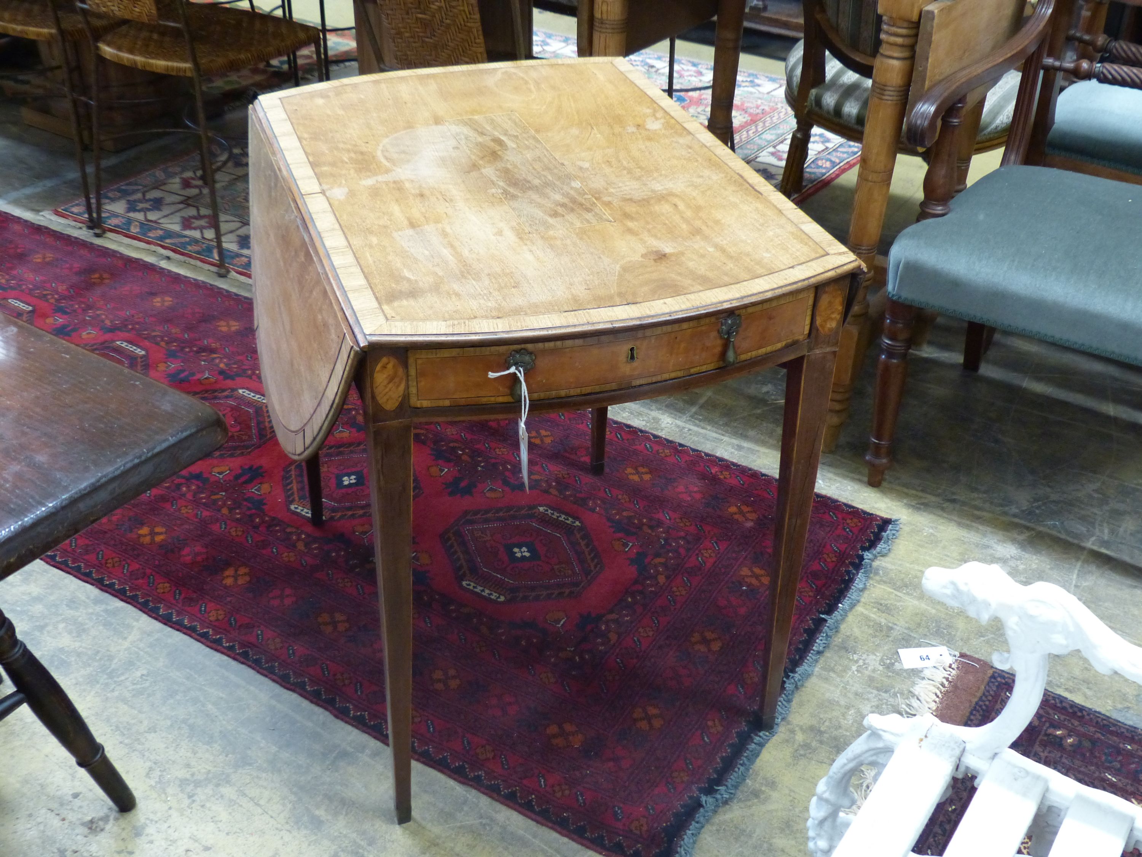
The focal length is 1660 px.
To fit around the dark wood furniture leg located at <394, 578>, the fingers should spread 0.04 m.
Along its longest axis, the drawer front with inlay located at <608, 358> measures 0.48 m.
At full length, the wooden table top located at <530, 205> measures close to 0.79 m.
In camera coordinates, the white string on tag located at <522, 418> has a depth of 1.98 m.
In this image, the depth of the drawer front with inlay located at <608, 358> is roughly 1.97 m.
